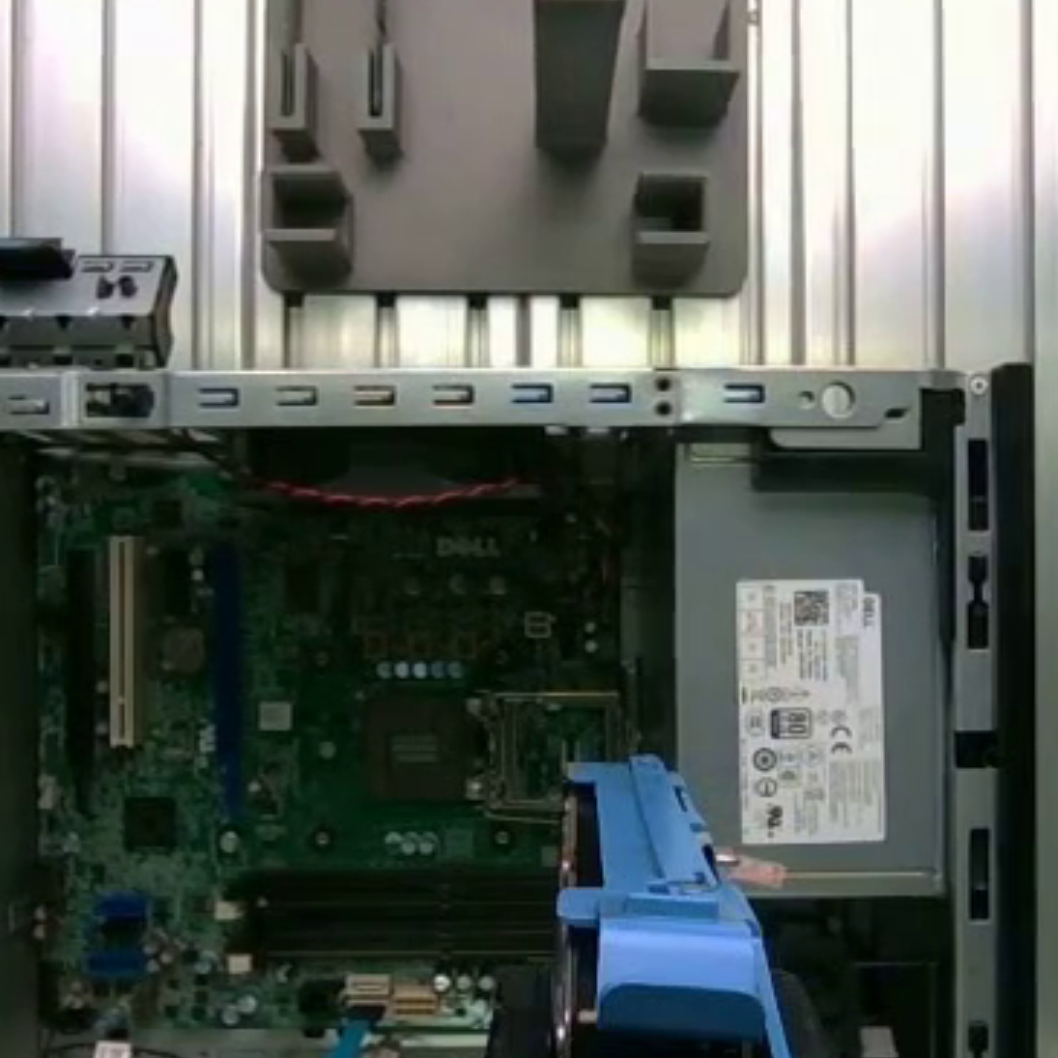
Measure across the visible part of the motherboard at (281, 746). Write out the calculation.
Real size ~ 24.1 cm
Opposite edges: (42, 746), (627, 746)
Apparent size = 627 - 42 = 585 px
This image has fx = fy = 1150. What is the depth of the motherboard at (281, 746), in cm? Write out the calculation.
Distance = focal length * real size / apparent size = 1150 * 24.1 / 585 = 47.4 cm
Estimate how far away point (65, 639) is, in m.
0.469
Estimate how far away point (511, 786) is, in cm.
47.1
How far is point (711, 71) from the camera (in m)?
0.449
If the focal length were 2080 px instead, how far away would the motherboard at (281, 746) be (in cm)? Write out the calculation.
Distance = focal length * real size / apparent size = 2080 * 24.1 / 585 = 85.7 cm
